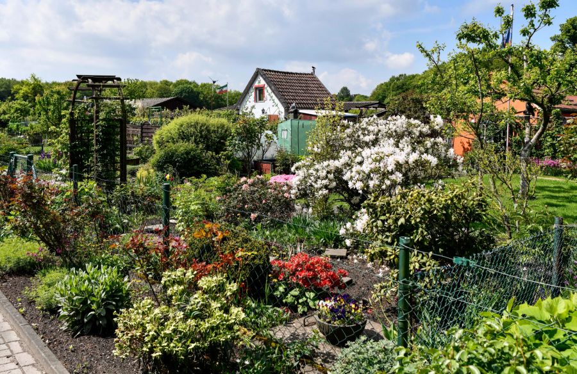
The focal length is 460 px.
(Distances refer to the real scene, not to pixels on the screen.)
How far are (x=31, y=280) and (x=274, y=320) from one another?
10.9 feet

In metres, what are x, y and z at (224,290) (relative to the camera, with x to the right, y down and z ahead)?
(-0.57, 0.93, 4.10)

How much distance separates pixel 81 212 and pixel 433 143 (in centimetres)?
554

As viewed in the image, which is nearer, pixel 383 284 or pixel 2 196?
pixel 383 284

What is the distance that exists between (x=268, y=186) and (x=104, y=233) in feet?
10.8

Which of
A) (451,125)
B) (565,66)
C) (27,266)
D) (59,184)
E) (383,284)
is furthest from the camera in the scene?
(451,125)

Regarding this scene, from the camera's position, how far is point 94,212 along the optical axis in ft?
20.4

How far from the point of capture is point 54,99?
23578mm

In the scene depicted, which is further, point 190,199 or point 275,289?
point 190,199

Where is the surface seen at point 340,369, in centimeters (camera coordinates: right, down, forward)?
(35, 124, 311)

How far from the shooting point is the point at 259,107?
1141 inches

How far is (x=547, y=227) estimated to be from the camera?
600 centimetres

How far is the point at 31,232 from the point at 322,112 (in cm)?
666

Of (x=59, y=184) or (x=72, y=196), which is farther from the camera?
(x=59, y=184)

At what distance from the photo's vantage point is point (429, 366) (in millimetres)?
1873

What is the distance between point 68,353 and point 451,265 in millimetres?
3687

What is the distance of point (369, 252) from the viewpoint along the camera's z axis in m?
4.54

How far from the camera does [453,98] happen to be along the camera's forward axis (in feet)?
36.5

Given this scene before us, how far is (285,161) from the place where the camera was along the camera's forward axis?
1559cm

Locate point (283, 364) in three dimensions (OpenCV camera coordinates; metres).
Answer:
(-0.03, 1.28, 3.30)

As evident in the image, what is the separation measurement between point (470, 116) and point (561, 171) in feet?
19.1

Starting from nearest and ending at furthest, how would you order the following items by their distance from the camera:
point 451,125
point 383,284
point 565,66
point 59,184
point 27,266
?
point 383,284 → point 27,266 → point 59,184 → point 565,66 → point 451,125

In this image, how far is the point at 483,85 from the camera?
395 inches
